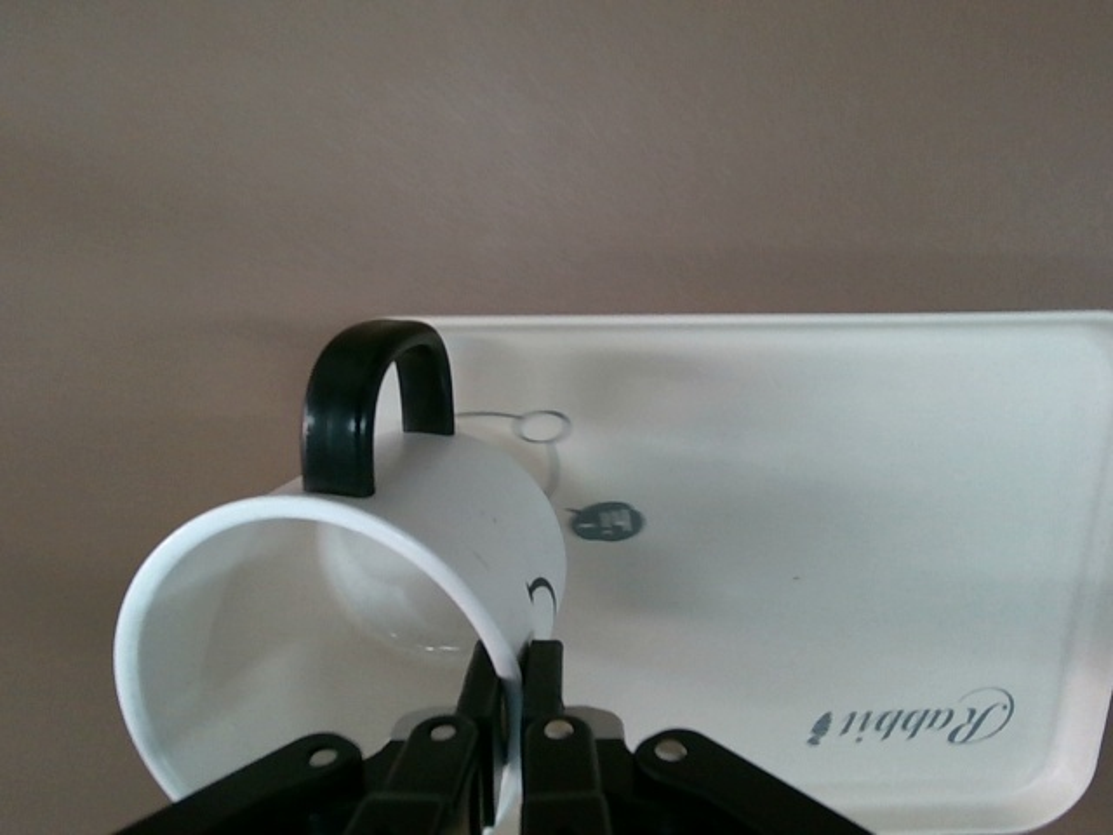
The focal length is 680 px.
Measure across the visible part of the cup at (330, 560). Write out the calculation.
Actual size ≈ 10.2 cm
Edge pixels: (152, 553), (563, 571)
Size in pixels = sqrt((563 - 152)^2 + (571 - 553)^2) = 411 px
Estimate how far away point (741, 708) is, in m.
0.28
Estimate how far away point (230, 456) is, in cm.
24.7
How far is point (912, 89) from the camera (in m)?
0.22
